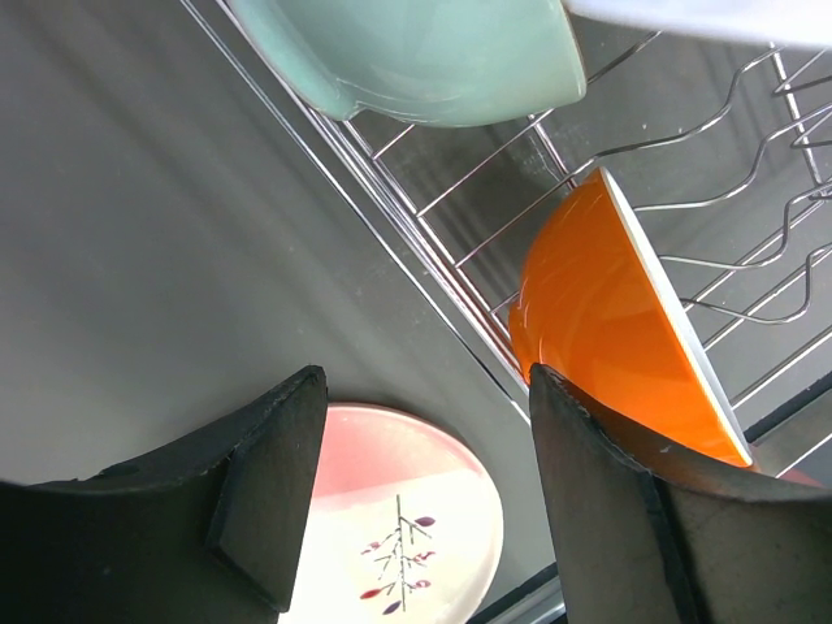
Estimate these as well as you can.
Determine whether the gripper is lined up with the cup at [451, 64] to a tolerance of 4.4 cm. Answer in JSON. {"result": false}
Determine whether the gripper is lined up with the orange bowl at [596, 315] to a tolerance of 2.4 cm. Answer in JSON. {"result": false}
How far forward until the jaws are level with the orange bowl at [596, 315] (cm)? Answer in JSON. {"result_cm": 1.2}
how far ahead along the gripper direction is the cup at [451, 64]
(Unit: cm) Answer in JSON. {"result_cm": 2.6}
